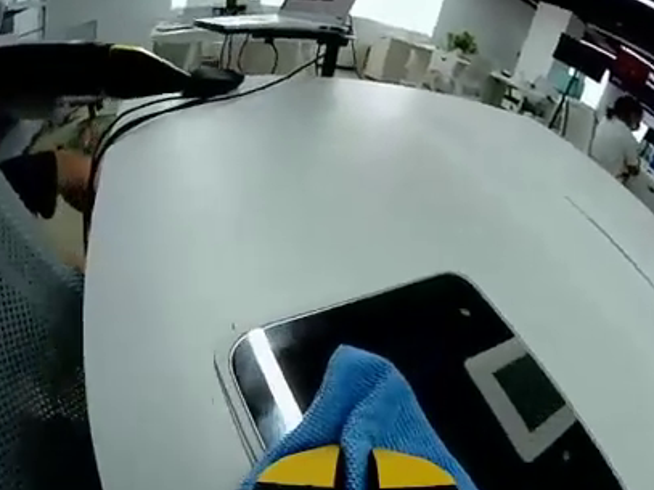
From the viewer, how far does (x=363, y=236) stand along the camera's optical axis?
23.4 centimetres

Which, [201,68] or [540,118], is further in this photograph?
[540,118]

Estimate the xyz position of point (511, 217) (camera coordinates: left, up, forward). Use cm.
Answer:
(-18.9, 3.4, 31.1)

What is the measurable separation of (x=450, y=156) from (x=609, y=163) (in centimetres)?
215.0

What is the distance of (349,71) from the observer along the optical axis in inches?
176.11

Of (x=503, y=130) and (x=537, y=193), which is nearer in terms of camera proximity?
(x=537, y=193)

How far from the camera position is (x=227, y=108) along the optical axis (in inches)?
16.09

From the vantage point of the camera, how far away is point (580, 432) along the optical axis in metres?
0.130

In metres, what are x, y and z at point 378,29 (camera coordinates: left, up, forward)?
(-0.713, 3.237, 4.241)

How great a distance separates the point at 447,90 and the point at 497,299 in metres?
3.510

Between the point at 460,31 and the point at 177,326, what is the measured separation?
615.8cm

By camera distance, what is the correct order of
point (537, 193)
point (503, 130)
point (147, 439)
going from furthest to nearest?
point (503, 130), point (537, 193), point (147, 439)

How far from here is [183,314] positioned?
0.528 feet

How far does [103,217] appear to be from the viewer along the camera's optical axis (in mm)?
210

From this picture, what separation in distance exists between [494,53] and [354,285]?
21.663ft

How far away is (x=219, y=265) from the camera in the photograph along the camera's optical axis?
7.51 inches

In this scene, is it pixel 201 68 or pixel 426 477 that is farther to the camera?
pixel 201 68

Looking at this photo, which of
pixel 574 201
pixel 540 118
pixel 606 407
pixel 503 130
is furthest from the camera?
pixel 540 118

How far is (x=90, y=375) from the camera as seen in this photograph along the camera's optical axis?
0.123m

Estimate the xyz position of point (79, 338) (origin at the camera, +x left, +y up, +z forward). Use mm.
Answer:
(147, -48, 155)

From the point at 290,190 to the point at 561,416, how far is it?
9.73 inches

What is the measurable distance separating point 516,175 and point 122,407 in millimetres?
502

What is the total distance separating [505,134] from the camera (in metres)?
0.618
